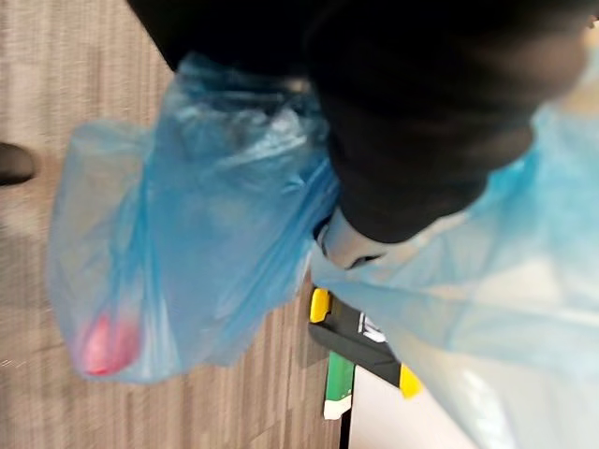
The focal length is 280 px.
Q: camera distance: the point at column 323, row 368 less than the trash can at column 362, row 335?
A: no
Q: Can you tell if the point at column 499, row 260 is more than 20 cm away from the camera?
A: no
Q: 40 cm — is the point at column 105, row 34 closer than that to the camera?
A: no
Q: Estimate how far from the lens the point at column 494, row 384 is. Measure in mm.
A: Close to 125 mm.
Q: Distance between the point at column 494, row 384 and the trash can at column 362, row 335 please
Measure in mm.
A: I get 763 mm.
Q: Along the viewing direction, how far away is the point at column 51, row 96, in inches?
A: Approximately 17.2 in.
